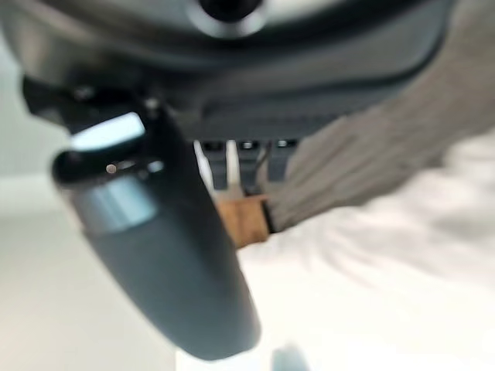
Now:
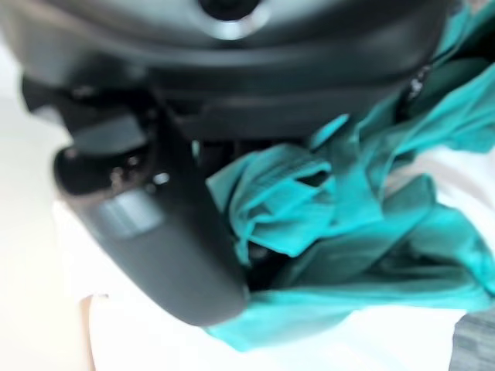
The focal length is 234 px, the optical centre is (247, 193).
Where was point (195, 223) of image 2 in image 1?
on the gripper
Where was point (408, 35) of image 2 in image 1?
on the gripper
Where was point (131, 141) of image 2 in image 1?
moved
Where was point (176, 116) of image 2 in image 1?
on the gripper
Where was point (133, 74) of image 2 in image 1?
on the gripper
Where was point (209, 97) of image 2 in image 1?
on the gripper
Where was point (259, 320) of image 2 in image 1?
out of view
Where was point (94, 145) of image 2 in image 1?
moved
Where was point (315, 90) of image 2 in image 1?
on the gripper
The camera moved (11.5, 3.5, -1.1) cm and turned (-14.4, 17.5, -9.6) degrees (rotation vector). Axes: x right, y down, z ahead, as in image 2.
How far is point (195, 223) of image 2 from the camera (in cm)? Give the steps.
In image 1: it moves with the camera, so can't triangulate
Depth by eye ≈ 6.4 cm
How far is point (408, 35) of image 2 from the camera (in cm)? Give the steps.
In image 1: it moves with the camera, so can't triangulate
Depth by eye ≈ 4.7 cm
